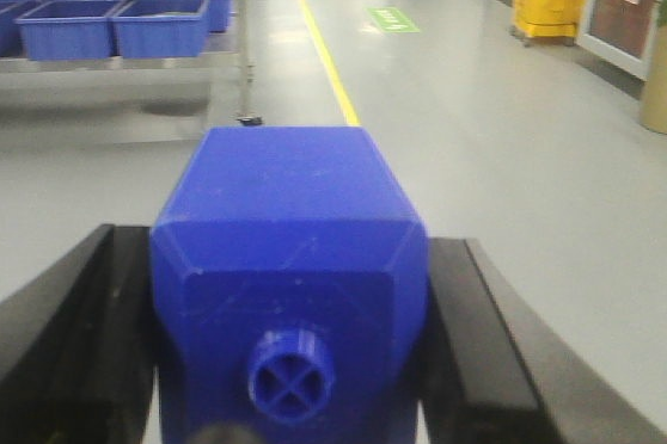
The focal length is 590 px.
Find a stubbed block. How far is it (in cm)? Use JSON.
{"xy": [286, 184], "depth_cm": 10.7}
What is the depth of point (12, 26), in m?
2.258
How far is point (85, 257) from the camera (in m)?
0.098
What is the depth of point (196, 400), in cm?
9.3
